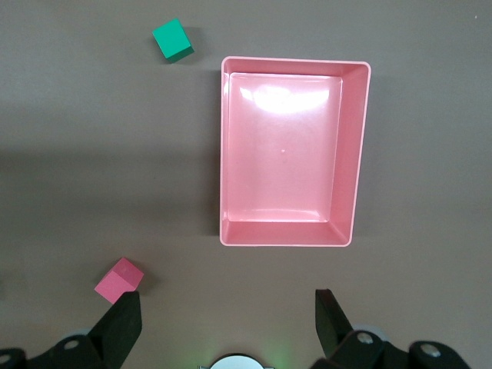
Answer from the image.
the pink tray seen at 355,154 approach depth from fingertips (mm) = 368
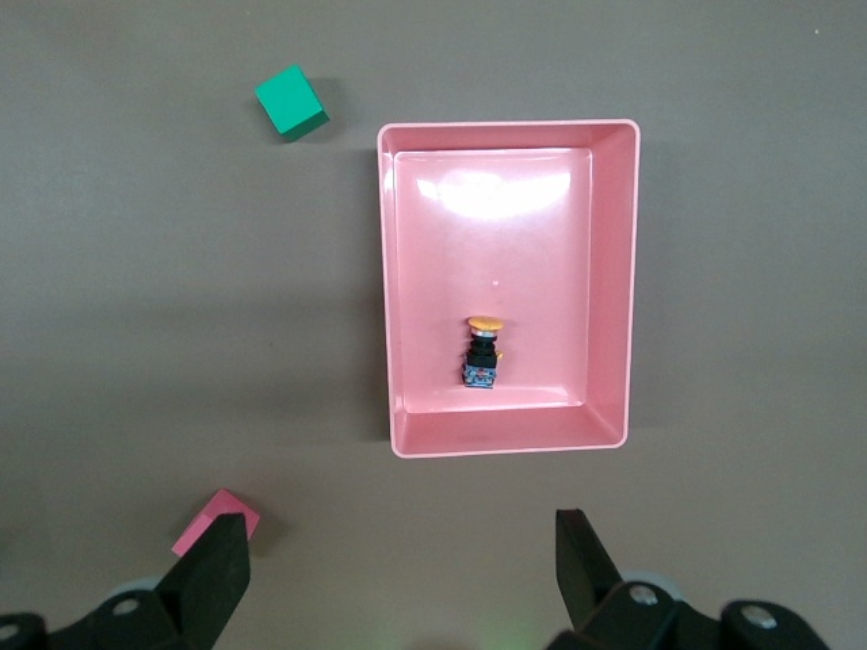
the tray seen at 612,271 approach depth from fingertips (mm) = 389
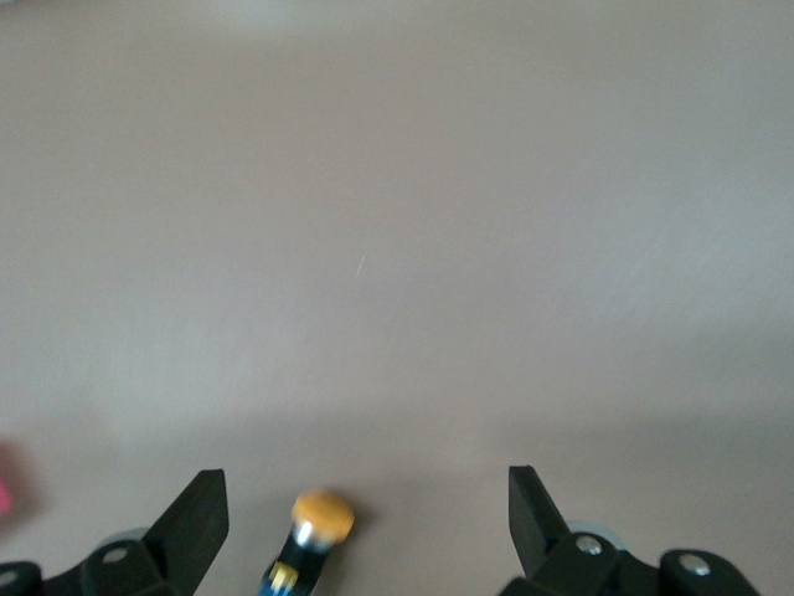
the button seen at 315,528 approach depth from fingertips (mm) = 116
